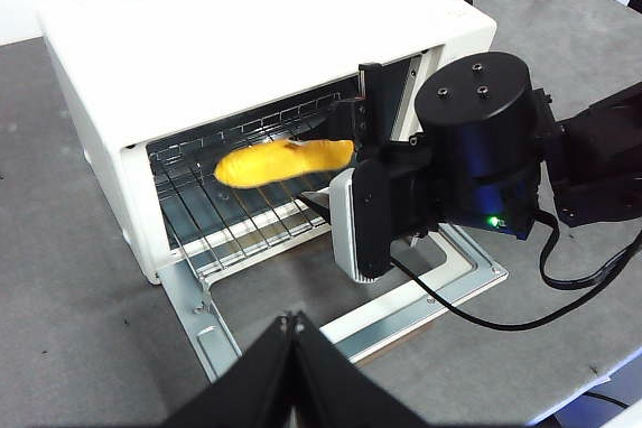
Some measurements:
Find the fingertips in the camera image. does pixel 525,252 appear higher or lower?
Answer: Higher
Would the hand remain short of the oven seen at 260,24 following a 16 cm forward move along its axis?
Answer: Yes
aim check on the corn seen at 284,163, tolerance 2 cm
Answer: No
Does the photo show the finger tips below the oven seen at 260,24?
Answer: Yes
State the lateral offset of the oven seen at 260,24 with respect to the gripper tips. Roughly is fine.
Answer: 1 in left
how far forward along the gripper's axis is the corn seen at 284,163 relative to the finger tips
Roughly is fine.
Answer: Around 13 in
